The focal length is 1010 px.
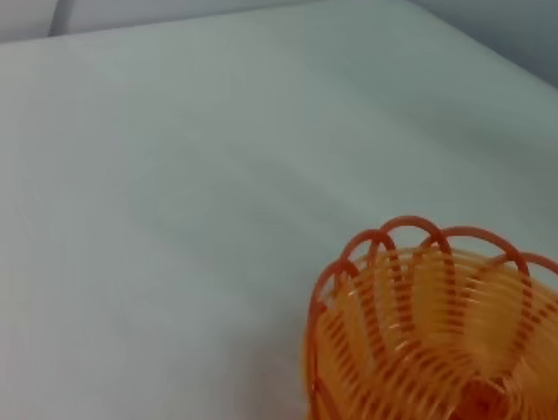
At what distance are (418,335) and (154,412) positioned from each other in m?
0.111

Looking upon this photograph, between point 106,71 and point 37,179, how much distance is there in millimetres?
116

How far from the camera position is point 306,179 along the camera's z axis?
492 mm

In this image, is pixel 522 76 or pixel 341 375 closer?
pixel 341 375

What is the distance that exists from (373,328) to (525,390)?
0.065 m

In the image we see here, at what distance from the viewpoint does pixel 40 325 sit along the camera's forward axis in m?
0.333

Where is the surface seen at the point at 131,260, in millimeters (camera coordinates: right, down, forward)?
(-55, 19, 382)

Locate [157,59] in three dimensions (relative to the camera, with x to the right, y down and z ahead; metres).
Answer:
(-0.064, -0.079, 0.539)

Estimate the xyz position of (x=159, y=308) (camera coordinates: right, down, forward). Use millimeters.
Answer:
(-43, 35, 364)

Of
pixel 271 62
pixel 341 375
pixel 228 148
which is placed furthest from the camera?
pixel 271 62

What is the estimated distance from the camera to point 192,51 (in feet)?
1.864

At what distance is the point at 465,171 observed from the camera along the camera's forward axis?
1.893 ft

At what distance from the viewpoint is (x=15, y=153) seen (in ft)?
1.354

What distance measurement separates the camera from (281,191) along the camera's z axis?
0.473 metres

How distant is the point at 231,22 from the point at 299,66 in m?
0.052

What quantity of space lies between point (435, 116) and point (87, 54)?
0.748ft

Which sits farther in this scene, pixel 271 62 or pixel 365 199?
pixel 271 62

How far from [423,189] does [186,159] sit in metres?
0.140

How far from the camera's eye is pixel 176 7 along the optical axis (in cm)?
58.8

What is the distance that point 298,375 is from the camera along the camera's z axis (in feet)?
1.191

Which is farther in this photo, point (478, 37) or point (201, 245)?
point (478, 37)

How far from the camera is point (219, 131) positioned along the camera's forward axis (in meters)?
0.499

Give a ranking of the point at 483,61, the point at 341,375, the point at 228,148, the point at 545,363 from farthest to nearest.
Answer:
1. the point at 483,61
2. the point at 228,148
3. the point at 545,363
4. the point at 341,375
